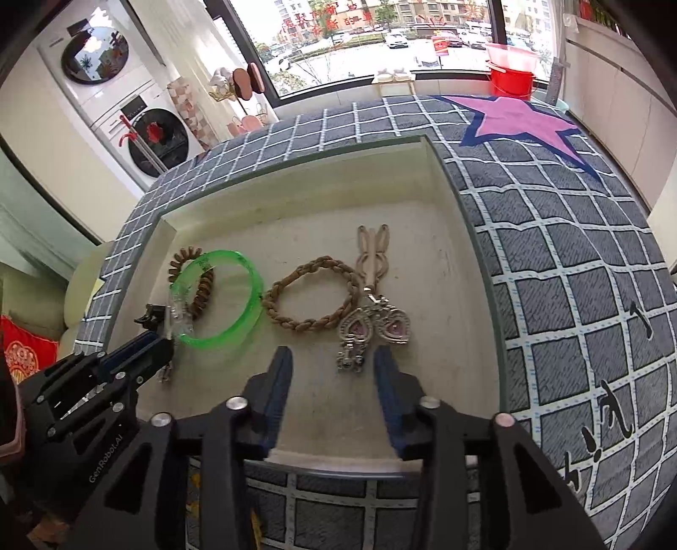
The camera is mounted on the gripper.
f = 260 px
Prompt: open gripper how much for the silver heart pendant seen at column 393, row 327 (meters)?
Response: around 0.017 m

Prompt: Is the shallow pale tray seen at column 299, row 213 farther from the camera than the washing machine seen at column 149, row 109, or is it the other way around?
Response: the washing machine

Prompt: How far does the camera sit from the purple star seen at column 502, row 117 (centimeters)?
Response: around 20.8 cm

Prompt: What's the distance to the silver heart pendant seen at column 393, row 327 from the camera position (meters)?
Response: around 0.131 m

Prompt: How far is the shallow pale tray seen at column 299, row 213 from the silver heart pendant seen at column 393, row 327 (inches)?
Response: around 4.9 in

